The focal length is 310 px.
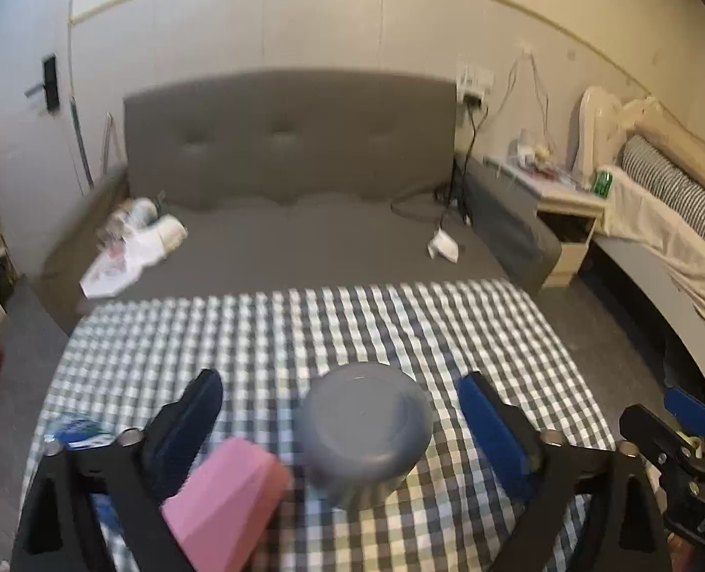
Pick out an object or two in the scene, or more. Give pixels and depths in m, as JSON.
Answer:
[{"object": "grey cup", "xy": [365, 433], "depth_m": 0.131}, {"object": "checkered cloth", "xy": [302, 334], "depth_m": 0.301}, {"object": "pink cup", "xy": [225, 501], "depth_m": 0.133}]

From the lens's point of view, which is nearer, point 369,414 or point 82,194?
point 369,414

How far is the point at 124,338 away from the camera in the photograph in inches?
10.78

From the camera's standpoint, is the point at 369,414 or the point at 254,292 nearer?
the point at 369,414

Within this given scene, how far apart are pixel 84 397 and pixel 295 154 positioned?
35.41 inches

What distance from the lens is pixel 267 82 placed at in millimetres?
794

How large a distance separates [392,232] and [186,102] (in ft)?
2.585

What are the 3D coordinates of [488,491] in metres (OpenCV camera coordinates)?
(0.108, 0.161, 0.187)

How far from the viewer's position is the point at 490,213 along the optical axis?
34.05 inches

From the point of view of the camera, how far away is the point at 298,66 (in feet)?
2.796

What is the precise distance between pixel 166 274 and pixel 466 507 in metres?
0.769

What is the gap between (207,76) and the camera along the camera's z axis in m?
0.752

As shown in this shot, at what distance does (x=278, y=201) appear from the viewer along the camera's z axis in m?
0.993

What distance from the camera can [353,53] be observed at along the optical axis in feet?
2.783

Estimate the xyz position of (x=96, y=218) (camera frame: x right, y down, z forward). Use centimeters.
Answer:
(-79.2, -21.3, 70.3)

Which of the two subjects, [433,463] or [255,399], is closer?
[433,463]

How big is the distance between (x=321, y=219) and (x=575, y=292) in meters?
1.239

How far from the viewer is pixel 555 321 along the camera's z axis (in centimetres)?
107.3
